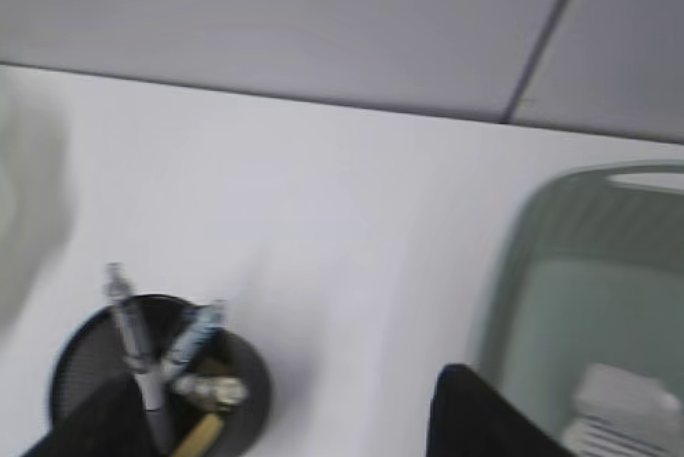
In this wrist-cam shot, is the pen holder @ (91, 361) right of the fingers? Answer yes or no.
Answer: No.
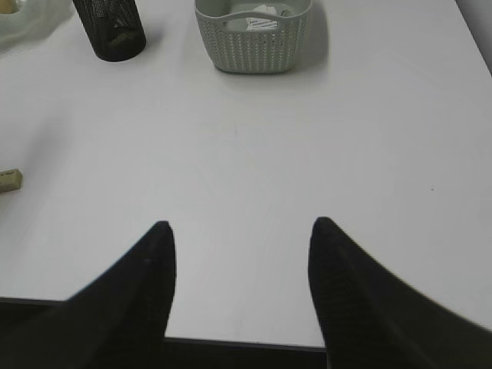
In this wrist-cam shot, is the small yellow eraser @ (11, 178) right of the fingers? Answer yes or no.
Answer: No.
